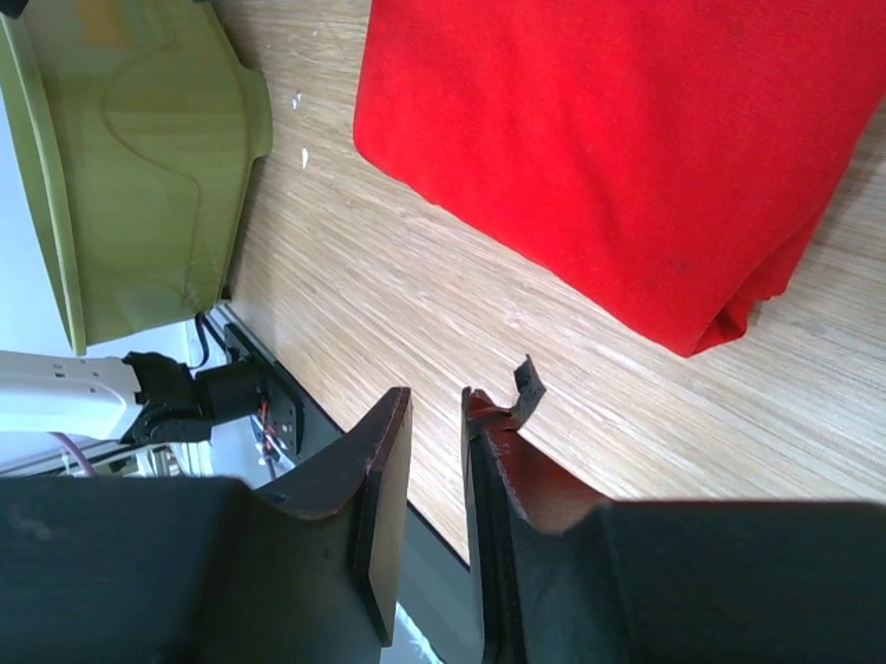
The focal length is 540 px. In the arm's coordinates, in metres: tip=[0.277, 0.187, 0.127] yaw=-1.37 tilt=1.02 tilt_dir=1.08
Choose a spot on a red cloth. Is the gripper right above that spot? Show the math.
Red cloth: pixel (654, 148)
Where the gripper would land: (628, 335)
Offset right in the picture ≈ 0.007 m
Offset up in the picture ≈ 0.067 m
Picture right, in the arm's axes = (cos(yaw), sin(yaw)) = (cos(-1.37), sin(-1.37)) = (0.199, -0.980)
Picture up, in the arm's axes = (-sin(yaw), cos(yaw)) = (0.980, 0.199)
Move = offset right × picture right + offset up × picture up = 0.007 × (0.199, -0.980) + 0.067 × (0.980, 0.199) = (0.067, 0.006) m
Target = tip + move = (0.277, 0.187) + (0.067, 0.006) = (0.344, 0.193) m
Distance to move = √(0.067² + 0.006²) = 0.067 m
Lined up (within 0.02 m)? 0.067 ≥ 0.02, so no
